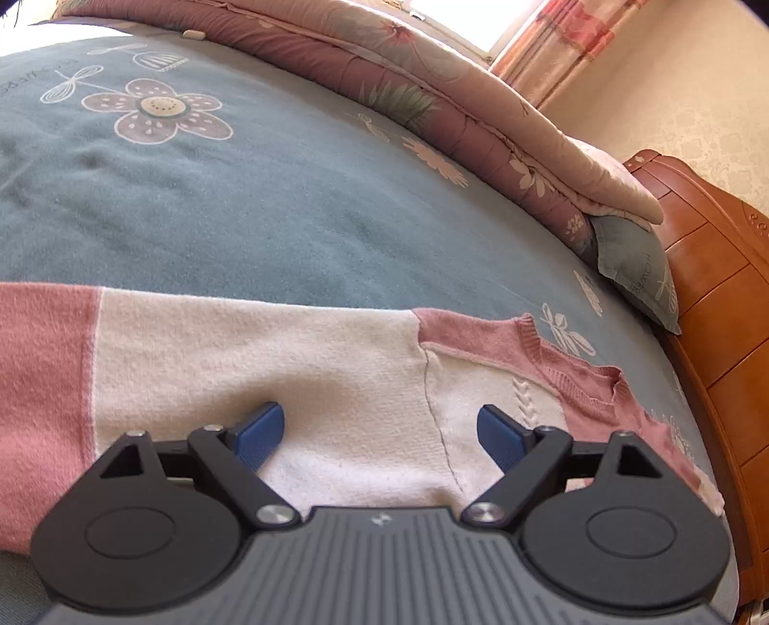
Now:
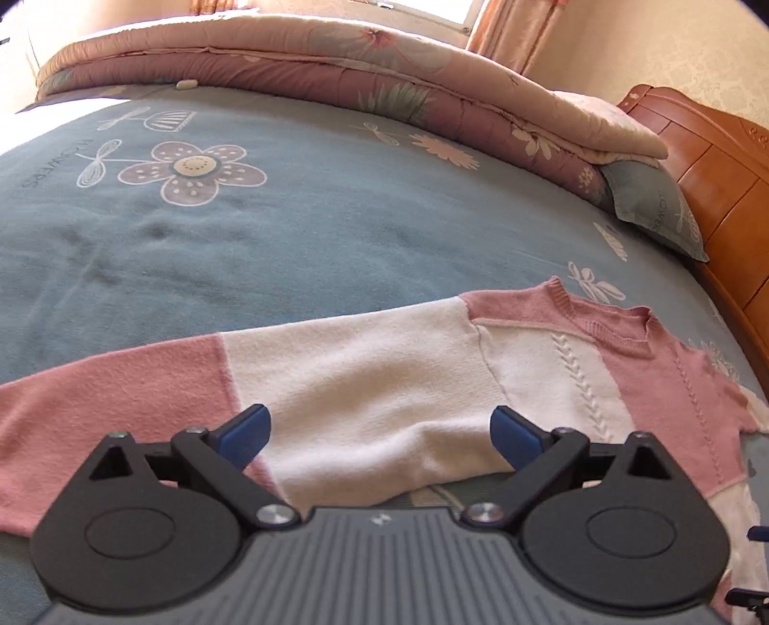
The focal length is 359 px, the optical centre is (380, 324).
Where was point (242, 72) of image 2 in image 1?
[252, 35]
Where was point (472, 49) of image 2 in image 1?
[491, 73]
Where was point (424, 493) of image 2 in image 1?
hidden
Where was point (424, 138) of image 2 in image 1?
[417, 143]
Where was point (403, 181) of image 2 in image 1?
[382, 175]
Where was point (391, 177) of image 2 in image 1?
[370, 168]
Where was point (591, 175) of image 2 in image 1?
[581, 223]
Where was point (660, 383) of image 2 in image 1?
hidden
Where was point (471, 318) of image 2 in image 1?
[421, 340]
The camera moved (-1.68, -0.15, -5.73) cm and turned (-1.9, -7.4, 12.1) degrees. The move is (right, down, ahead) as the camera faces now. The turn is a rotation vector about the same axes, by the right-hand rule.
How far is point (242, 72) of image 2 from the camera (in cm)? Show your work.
Same point in image 1: (252, 35)
Lens distortion: too large to triangulate
Estimated depth ~ 60.8 cm
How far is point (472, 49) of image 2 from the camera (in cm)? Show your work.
Same point in image 1: (491, 73)
Lens distortion: too large to triangulate
Estimated depth ~ 168.5 cm
